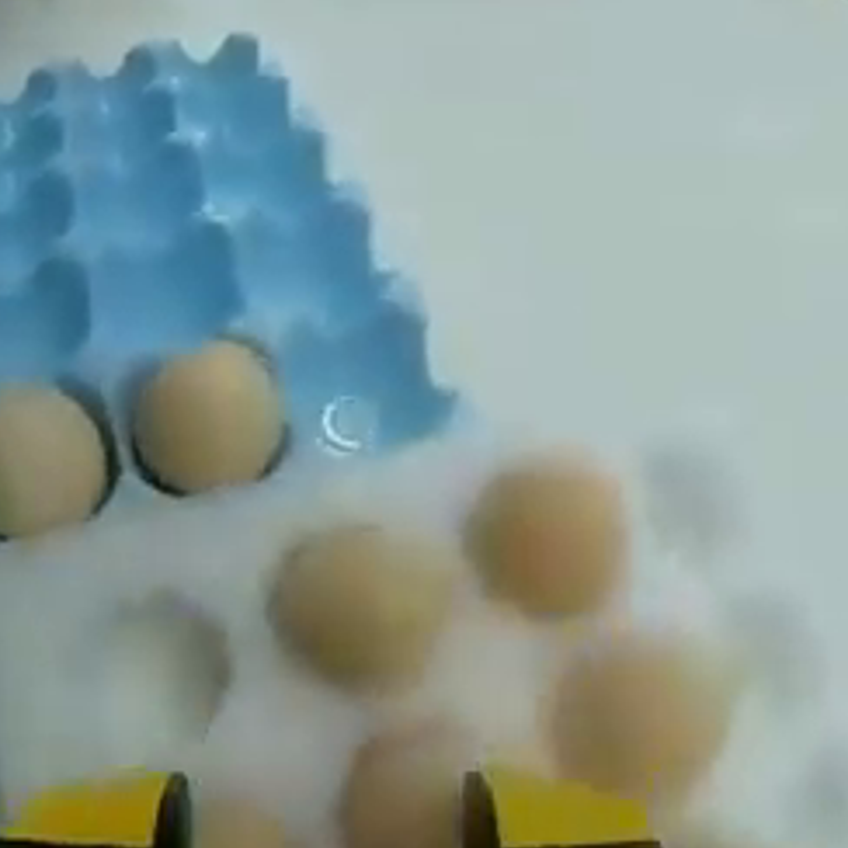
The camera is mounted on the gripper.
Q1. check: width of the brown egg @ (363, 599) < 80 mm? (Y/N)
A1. Y

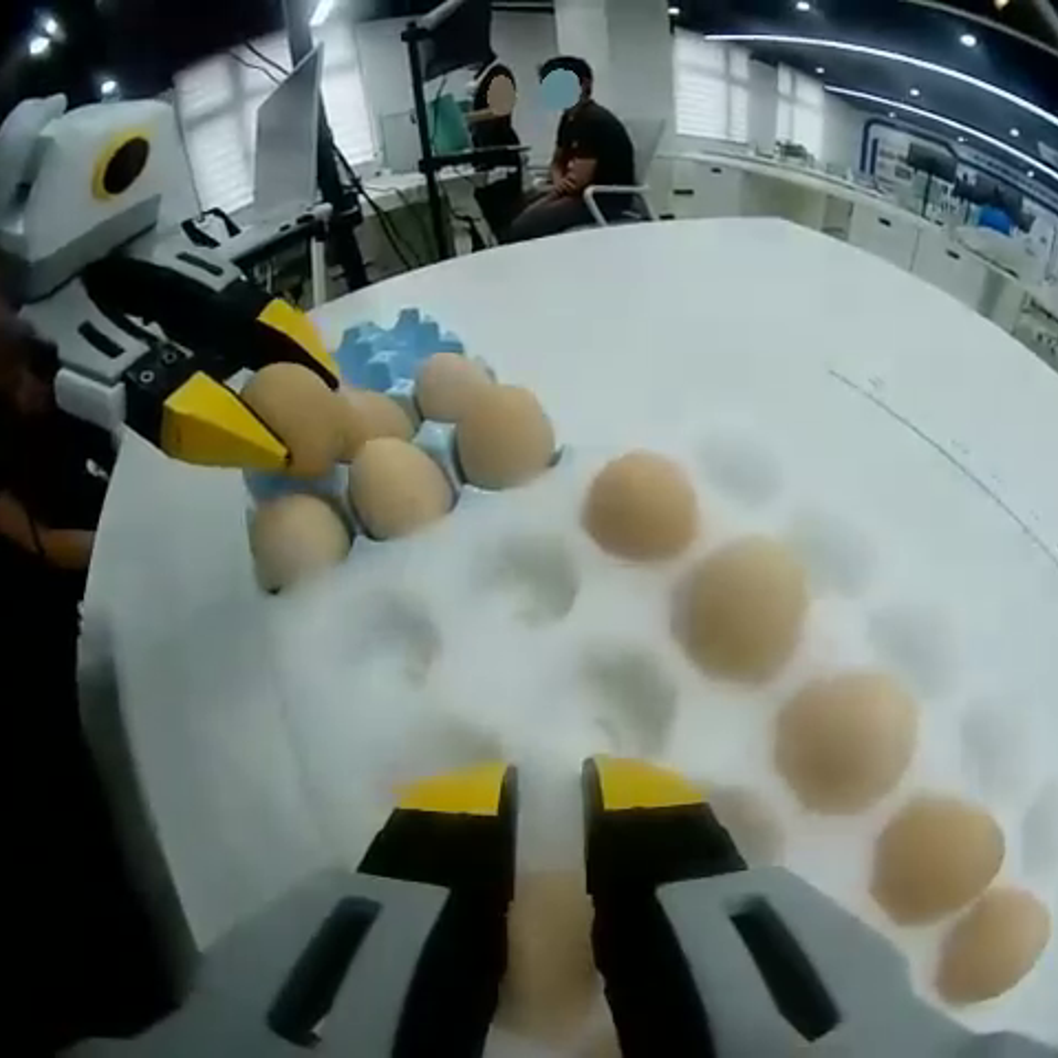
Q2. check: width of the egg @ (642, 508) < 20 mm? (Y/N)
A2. N

